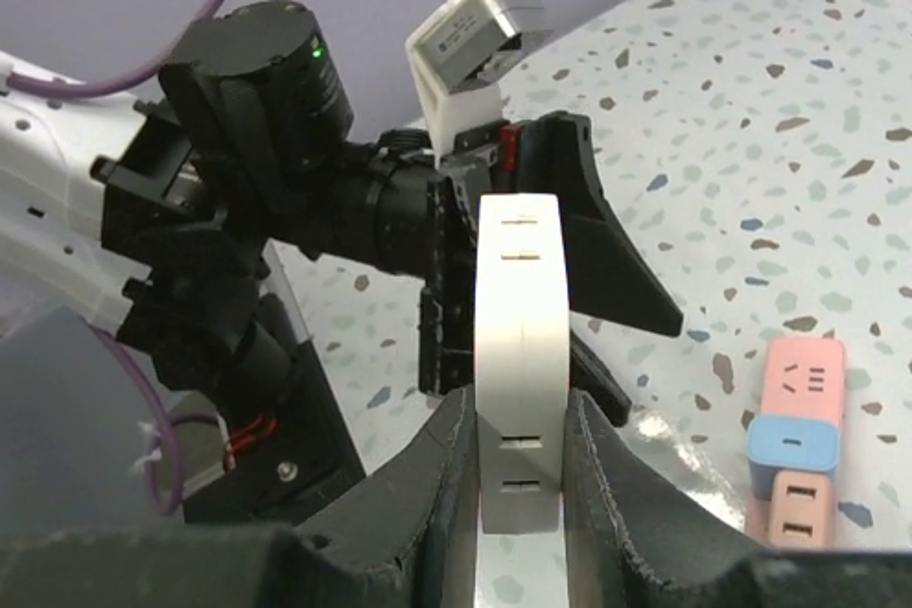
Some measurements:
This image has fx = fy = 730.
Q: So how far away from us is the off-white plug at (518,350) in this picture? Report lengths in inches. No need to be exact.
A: 5 in
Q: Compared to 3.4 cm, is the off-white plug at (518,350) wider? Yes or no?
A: No
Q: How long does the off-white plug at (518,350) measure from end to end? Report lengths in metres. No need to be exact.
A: 0.07 m
